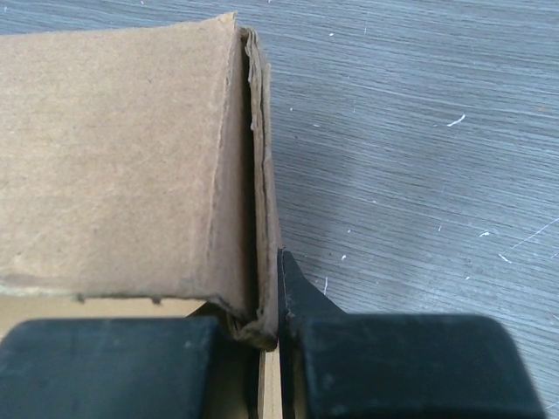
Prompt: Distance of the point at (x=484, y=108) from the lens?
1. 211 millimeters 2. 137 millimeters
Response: 1

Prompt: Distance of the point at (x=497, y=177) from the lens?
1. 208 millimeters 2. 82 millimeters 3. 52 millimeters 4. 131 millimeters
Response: 1

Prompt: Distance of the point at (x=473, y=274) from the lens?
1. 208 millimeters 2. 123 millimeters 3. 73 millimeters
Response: 1

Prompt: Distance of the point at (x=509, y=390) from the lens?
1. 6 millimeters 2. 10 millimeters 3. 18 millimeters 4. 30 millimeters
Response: 4

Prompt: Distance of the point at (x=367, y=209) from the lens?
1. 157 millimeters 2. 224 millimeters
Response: 2

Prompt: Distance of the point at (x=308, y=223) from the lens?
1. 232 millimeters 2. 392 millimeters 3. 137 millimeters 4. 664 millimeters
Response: 1

